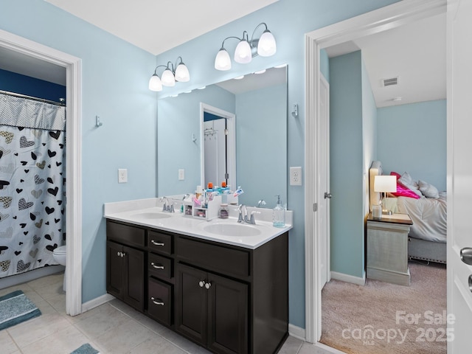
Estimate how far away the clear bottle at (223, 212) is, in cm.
202.3
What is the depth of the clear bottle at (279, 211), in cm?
176.8
